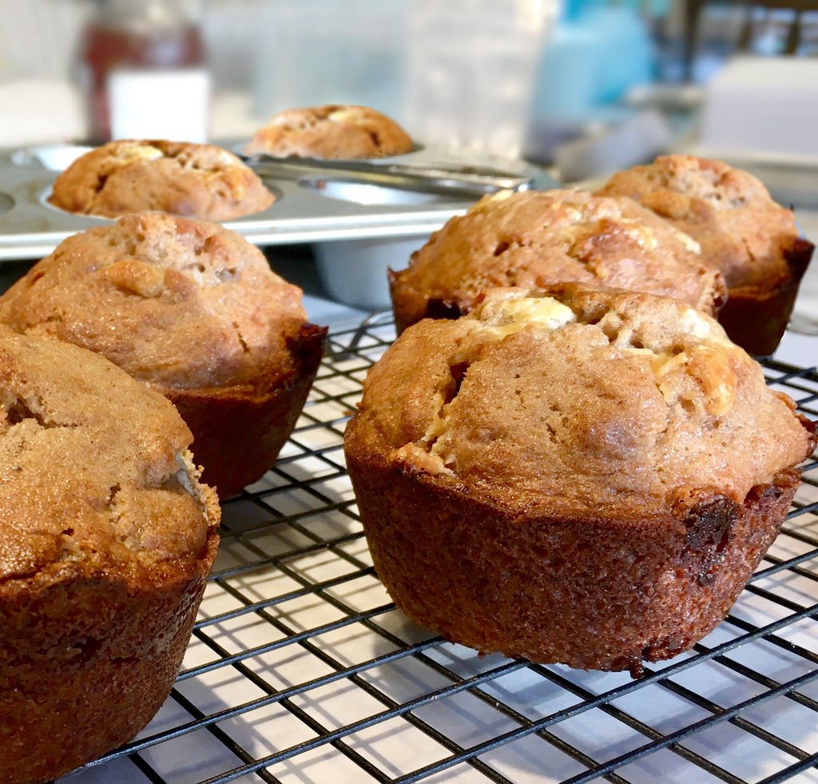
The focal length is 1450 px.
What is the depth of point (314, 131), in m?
0.492
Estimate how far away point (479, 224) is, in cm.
35.2
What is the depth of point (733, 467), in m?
0.272
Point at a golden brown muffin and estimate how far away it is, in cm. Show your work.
Location: (550, 253)
Opposite edges: (388, 273), (695, 246)
Size in pixels = √((695 - 388)² + (273 - 246)²) = 308 px
True size ≈ 7.3 cm
Depth = focal length · true size / size in pixels = 1450 · 7.3 / 308 = 34.4 cm
